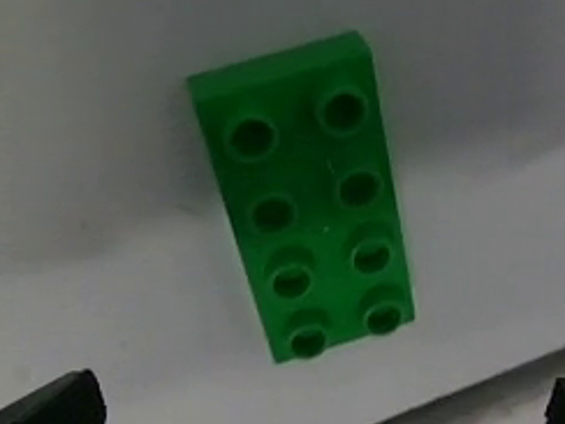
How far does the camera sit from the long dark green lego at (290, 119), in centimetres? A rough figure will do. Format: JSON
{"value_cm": 16}

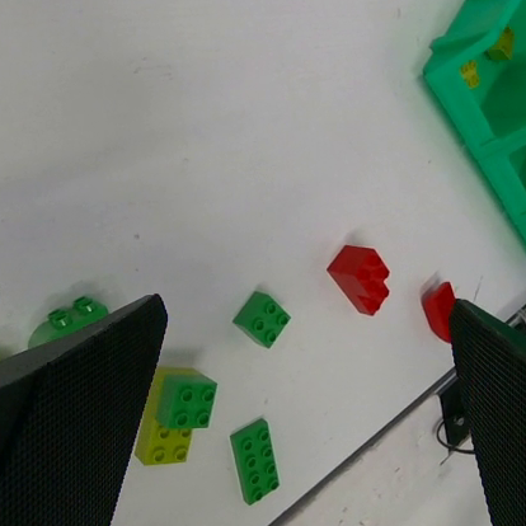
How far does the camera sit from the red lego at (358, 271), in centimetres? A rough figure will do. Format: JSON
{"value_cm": 43}

